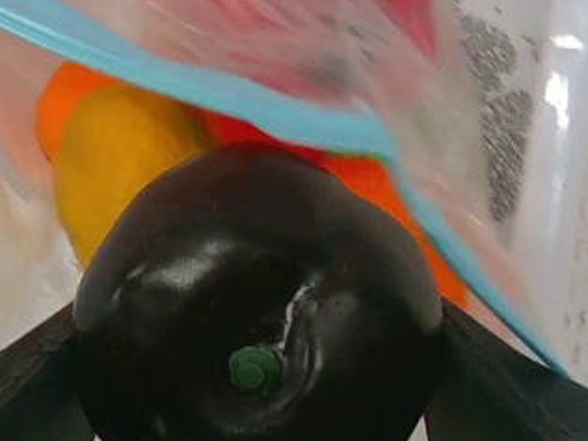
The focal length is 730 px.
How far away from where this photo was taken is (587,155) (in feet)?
0.595

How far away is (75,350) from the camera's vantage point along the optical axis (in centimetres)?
11.8

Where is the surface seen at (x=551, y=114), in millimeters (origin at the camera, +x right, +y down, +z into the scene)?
(64, -26, 182)

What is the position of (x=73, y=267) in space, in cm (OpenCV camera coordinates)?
(-11.7, 2.5, 38.3)

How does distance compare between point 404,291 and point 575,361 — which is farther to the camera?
point 575,361

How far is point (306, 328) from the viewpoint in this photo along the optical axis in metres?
0.113

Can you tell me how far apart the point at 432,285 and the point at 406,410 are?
0.022m

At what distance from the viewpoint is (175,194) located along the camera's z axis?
0.120 metres

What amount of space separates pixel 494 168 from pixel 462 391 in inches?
7.61

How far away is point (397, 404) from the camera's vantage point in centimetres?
11.8

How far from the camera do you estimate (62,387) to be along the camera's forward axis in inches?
4.39

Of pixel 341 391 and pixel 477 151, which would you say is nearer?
pixel 341 391

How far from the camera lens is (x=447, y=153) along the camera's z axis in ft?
0.972

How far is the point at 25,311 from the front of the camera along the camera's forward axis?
0.399 metres

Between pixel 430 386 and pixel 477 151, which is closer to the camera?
pixel 430 386

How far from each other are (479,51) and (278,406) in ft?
0.716

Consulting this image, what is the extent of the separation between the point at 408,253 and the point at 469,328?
0.016 meters

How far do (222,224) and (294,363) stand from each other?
24 millimetres

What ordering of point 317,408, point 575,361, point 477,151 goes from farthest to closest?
point 477,151
point 575,361
point 317,408

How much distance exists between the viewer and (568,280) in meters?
0.185

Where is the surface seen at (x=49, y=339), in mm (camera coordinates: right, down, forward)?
(-39, 19, 115)

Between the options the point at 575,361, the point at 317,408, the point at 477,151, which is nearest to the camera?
the point at 317,408

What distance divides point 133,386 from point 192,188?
1.29 inches
